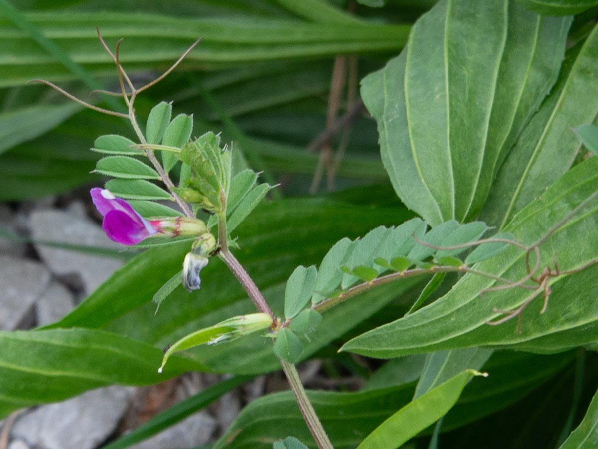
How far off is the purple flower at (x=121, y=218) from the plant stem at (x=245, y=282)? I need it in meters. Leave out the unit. 0.033
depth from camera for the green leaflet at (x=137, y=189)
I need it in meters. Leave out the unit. 0.259
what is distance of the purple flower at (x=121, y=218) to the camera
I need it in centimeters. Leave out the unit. 22.3
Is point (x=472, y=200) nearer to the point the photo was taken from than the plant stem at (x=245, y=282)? Nope
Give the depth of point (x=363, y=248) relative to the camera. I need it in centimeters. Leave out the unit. 25.4
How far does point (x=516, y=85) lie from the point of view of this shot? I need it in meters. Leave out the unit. 0.310
